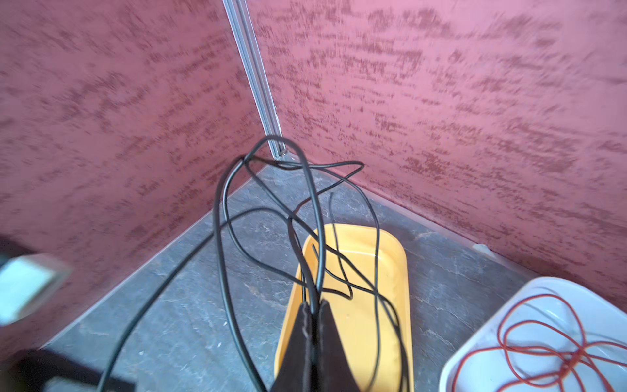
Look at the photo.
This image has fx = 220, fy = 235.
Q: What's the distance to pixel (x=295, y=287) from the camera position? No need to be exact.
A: About 34 centimetres.
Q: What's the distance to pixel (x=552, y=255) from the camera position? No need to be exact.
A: About 34 centimetres.
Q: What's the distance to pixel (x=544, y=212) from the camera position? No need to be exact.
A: About 31 centimetres.
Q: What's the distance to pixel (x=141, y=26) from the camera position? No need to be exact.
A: About 38 centimetres.
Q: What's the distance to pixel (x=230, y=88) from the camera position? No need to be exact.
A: About 54 centimetres.
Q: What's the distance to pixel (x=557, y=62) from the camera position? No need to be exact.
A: About 22 centimetres.
